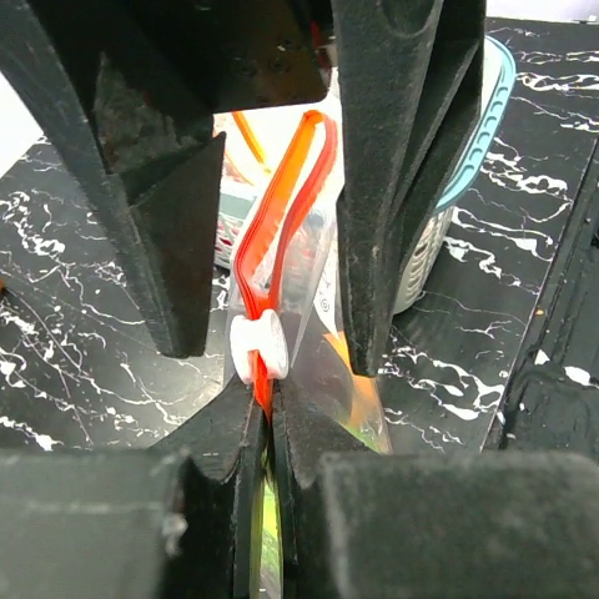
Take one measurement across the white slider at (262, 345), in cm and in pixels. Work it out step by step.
Physical size ≈ 1.2 cm
Edge pixels: (231, 351), (284, 342)
Size in the image = √((284 - 231)² + (351 - 342)²) = 54 px
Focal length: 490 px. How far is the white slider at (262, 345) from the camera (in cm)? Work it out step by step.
Depth = focal length × physical size / size in the image = 490 × 1.2 / 54 = 10.9 cm
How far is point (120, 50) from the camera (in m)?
0.107
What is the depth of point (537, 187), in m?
0.482
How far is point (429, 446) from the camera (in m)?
0.380
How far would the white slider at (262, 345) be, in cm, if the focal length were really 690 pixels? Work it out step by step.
Depth = focal length × physical size / size in the image = 690 × 1.2 / 54 = 15.3 cm
